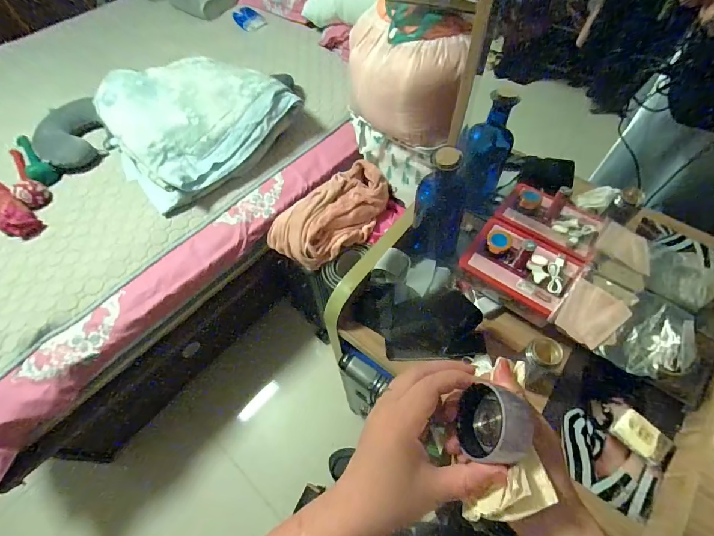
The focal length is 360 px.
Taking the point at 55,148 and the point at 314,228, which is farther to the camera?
the point at 55,148

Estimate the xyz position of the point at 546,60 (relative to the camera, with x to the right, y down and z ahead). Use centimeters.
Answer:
(100.2, -110.1, 191.0)

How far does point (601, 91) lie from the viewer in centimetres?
189.4

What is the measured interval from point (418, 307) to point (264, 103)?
832mm

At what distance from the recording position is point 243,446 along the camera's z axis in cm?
140.6

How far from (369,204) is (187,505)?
1.304 metres

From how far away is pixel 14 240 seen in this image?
3.546 ft

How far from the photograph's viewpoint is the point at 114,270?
1.035 meters

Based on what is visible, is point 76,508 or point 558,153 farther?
point 558,153

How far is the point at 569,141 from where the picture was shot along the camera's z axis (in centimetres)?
223.5

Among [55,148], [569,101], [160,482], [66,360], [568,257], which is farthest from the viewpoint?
[569,101]

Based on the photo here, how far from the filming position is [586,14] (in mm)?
1687

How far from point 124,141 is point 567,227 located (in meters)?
1.201

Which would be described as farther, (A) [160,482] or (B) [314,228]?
(A) [160,482]

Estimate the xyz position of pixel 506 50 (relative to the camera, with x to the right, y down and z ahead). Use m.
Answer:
(0.825, -1.195, 1.981)

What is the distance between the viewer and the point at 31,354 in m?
0.932

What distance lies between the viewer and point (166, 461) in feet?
4.391

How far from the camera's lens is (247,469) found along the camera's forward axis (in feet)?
4.552

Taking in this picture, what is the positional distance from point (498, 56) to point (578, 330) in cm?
193.4

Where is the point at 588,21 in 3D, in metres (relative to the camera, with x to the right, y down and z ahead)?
(1.087, -1.158, 1.695)

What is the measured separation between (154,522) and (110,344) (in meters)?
0.796

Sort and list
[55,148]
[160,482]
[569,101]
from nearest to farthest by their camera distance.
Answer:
[55,148] < [160,482] < [569,101]

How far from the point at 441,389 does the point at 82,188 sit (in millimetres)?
1344
